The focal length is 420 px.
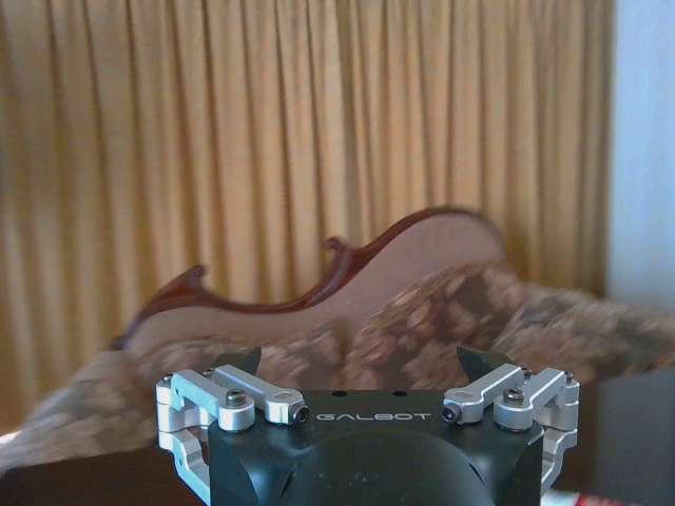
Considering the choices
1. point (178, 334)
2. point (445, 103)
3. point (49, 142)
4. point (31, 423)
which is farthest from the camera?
point (445, 103)

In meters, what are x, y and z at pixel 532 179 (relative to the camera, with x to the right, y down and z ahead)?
(1.141, -0.461, 2.441)

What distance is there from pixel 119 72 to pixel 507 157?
211.2cm

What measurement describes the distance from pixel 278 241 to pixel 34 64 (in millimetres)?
1344

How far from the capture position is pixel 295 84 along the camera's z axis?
6.862ft

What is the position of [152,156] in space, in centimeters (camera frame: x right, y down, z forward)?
(-90.0, -49.0, 200.1)

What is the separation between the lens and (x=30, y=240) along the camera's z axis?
1900 mm

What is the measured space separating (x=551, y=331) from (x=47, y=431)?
135.3 centimetres

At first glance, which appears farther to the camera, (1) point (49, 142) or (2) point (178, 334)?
(1) point (49, 142)

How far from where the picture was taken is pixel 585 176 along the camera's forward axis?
8.346 feet

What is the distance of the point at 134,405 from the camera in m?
1.227

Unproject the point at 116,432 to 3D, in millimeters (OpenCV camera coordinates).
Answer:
(-579, 457, 1076)

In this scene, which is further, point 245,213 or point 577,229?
point 577,229

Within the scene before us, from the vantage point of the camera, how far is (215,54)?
2015 mm

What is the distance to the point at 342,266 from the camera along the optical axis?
68.97 inches

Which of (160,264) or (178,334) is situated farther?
(160,264)

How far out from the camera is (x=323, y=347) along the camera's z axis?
1.523 metres

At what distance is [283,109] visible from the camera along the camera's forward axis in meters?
2.106

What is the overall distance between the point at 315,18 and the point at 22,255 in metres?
1.801

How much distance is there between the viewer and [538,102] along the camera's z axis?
2.451 metres

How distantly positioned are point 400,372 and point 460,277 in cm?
42.1

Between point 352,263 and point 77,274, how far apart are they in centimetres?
133.6

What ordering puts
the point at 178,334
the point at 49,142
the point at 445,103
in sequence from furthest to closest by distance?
the point at 445,103 > the point at 49,142 > the point at 178,334
